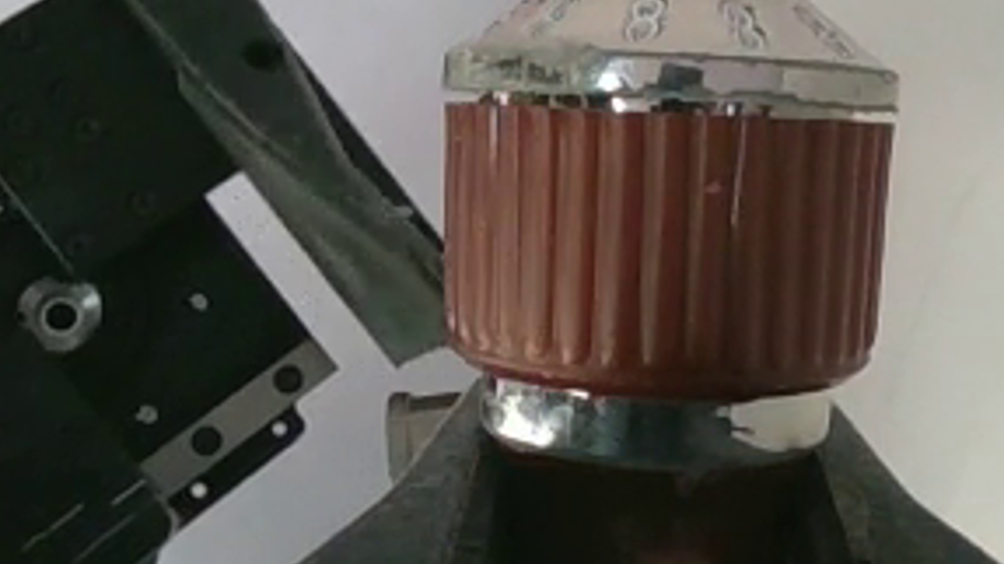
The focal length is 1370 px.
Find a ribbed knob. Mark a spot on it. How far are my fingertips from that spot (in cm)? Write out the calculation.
Where the fingertips would meet: pixel (655, 406), depth ~ 14.9 cm
Ribbed knob: pixel (662, 236), depth ~ 10.5 cm
Forward = object depth - fingertip depth = 10.5 - 14.9 = -4.4 cm
Right of the fingertips ~ 0.1 cm
Down from the fingertips ~ -1.8 cm
Straight-line distance = sqrt(forward**2 + right**2 + down**2) = sqrt((-4.4)**2 + 0.1**2 + (-1.8)**2) = 4.8 cm
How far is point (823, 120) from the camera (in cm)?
10.8
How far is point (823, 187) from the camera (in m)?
0.109
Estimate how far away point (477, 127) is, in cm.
11.2
